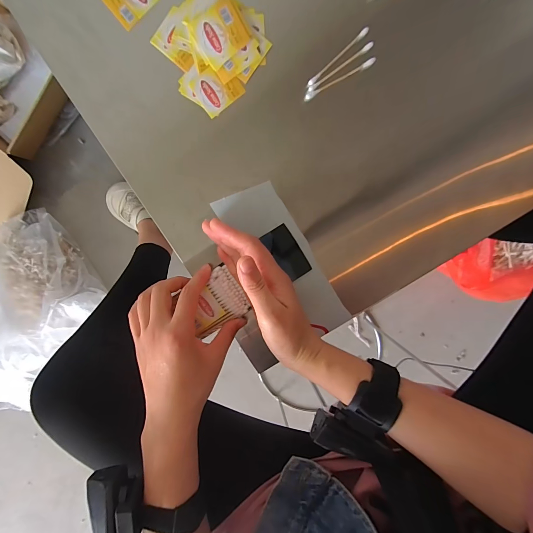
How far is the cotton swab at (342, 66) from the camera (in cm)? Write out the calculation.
Edges: (306, 88), (373, 45)
Actual size ~ 7.8 cm
Size in the image = sqrt((373 - 306)**2 + (88 - 45)**2) = 80 px
Focal length ~ 290 px
Distance = focal length * actual size / size in the image = 290 * 7.8 / 80 = 28.3 cm
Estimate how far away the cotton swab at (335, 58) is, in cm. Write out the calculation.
Edges: (308, 86), (368, 28)
Actual size ~ 8.2 cm
Size in the image = sqrt((368 - 308)**2 + (86 - 28)**2) = 83 px
Distance = focal length * actual size / size in the image = 290 * 8.2 / 83 = 28.7 cm
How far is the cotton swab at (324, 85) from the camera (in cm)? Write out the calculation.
Edges: (304, 96), (375, 57)
Actual size ~ 8.0 cm
Size in the image = sqrt((375 - 304)**2 + (96 - 57)**2) = 81 px
Distance = focal length * actual size / size in the image = 290 * 8.0 / 81 = 28.6 cm
